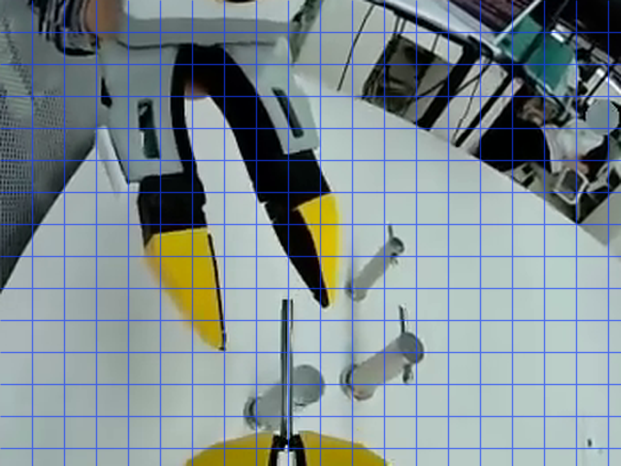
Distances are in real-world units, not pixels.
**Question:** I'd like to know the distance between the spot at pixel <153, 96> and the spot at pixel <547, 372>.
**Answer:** 441 mm

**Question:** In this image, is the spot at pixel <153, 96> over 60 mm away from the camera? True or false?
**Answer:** true

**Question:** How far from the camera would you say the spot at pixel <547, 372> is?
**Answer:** 341 mm

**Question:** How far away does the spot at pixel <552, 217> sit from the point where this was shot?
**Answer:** 643 mm

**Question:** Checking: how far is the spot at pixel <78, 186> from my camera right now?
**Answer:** 253 mm

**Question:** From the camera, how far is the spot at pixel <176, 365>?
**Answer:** 201 mm

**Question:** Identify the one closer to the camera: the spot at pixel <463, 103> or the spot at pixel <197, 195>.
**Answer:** the spot at pixel <197, 195>

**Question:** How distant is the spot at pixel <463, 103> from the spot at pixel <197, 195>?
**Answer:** 2191 mm

